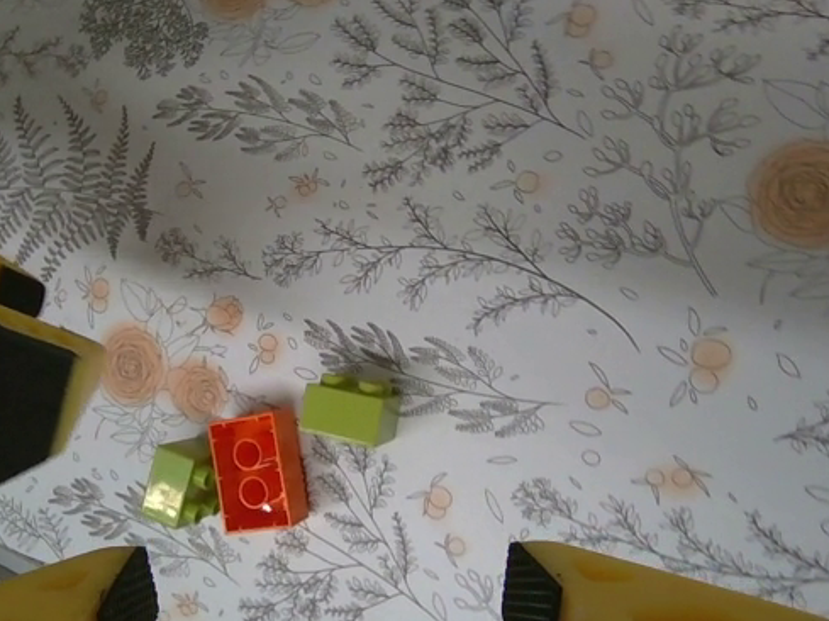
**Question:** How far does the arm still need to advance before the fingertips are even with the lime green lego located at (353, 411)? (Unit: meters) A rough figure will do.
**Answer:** 0.14 m.

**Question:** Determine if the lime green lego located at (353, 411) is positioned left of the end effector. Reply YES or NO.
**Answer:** NO.

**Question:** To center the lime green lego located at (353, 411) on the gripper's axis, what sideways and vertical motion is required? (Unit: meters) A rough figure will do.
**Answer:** Right: 0.01 m; down: 0.07 m.

